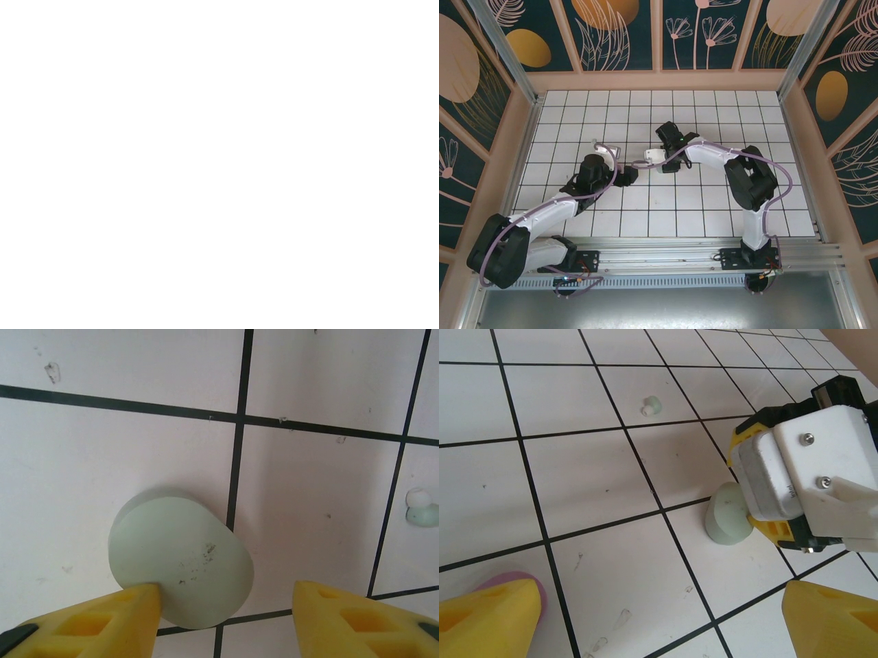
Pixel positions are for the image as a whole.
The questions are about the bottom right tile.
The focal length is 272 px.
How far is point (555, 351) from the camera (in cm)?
30.9
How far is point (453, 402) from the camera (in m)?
0.235
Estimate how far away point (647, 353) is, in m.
0.365
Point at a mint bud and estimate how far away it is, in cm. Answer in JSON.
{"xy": [651, 404], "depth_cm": 29.9}
